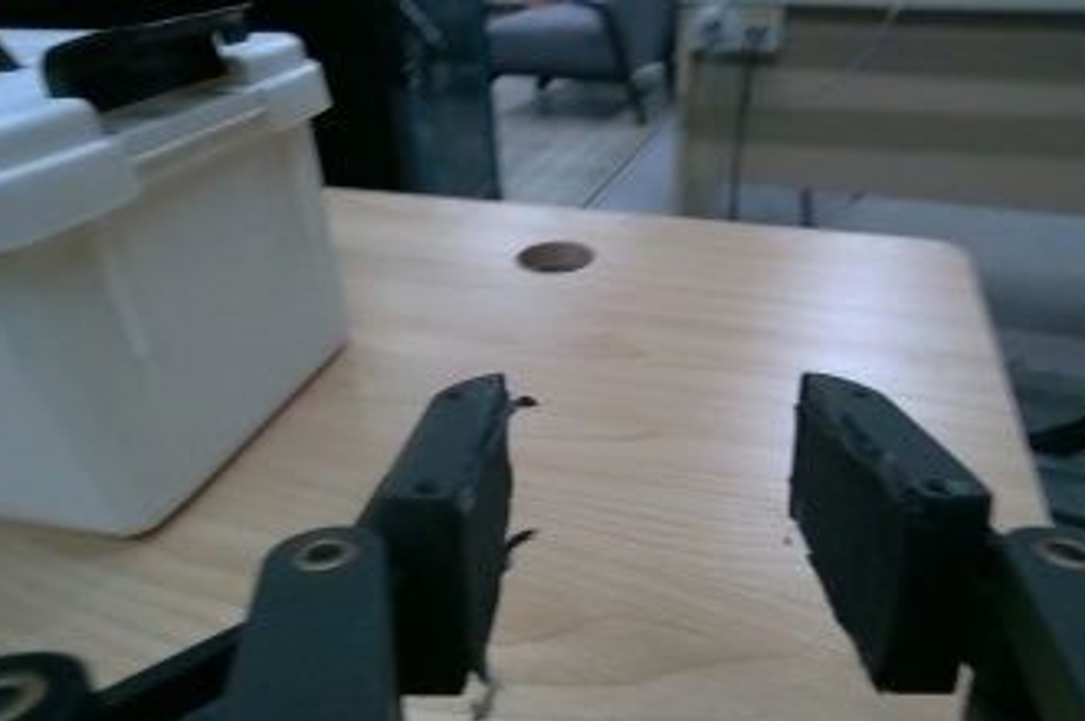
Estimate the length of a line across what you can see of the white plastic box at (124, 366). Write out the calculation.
True span ≈ 14.0 cm
Edges: (124, 109), (124, 532)
Apparent span = 532 − 109 = 423 px
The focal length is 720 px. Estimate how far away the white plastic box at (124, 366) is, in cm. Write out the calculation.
Distance from the camera = focal length × true span / apparent span = 720 × 14.0 / 423 = 23.8 cm
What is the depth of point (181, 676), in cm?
6.3
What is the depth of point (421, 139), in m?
1.625
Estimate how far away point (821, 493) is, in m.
0.090
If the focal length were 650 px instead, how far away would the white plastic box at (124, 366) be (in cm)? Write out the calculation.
Distance from the camera = focal length × true span / apparent span = 650 × 14.0 / 423 = 21.5 cm
